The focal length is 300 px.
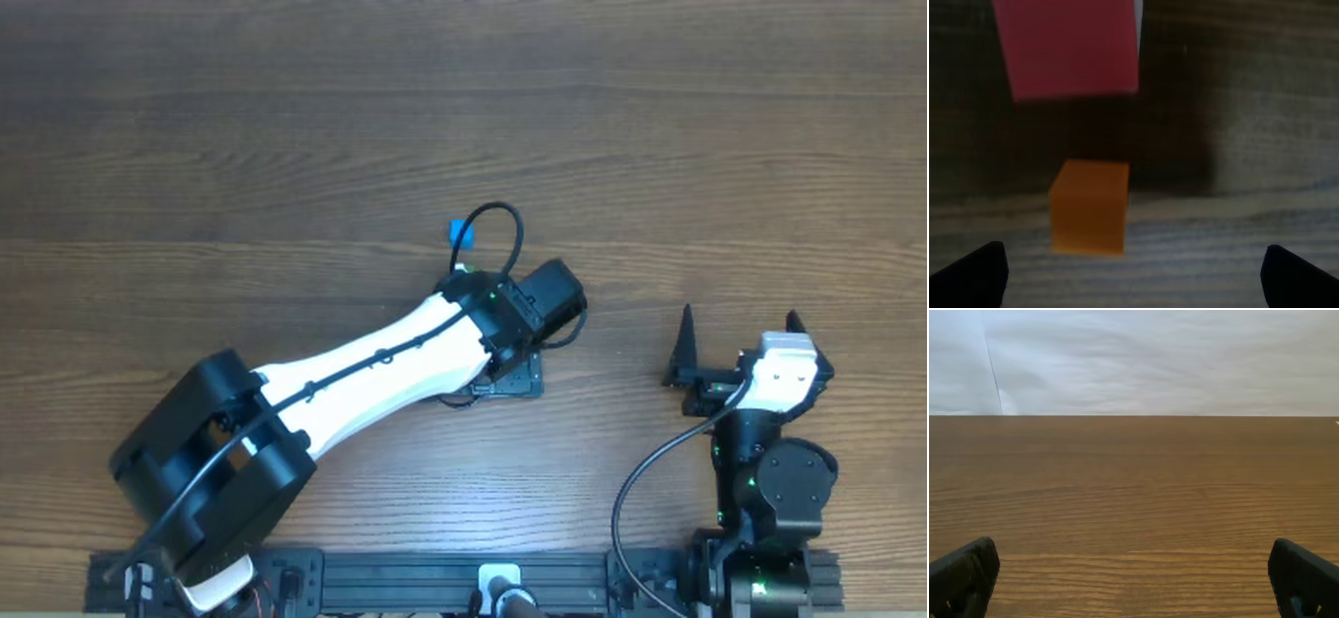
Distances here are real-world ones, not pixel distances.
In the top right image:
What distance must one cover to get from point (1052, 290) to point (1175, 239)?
0.220 feet

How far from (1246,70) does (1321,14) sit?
3.0 cm

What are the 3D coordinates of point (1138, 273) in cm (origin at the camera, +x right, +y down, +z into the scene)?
(0.2, 5.7, 14.4)

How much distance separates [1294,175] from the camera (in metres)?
0.124

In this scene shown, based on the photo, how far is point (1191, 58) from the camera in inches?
4.24

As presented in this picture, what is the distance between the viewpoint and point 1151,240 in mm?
137

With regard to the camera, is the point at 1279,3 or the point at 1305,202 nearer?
the point at 1279,3

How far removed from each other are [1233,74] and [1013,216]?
0.357ft

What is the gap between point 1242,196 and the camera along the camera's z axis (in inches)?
5.04

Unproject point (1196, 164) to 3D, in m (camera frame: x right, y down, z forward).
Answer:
(0.025, 0.005, 0.123)

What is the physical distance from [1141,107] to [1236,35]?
4.2 centimetres

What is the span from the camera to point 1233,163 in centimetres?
12.2

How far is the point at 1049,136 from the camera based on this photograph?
11.9 cm

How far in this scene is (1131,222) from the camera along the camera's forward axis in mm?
134

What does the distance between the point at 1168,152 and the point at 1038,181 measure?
5.6 centimetres

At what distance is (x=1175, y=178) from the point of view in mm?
125

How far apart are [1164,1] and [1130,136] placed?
1.95 inches

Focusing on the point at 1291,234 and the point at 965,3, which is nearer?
the point at 965,3

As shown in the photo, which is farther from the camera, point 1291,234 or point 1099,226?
point 1291,234

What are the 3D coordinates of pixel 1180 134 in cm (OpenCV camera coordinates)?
(1.8, -0.8, 11.8)

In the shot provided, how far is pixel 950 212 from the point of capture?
0.437 ft
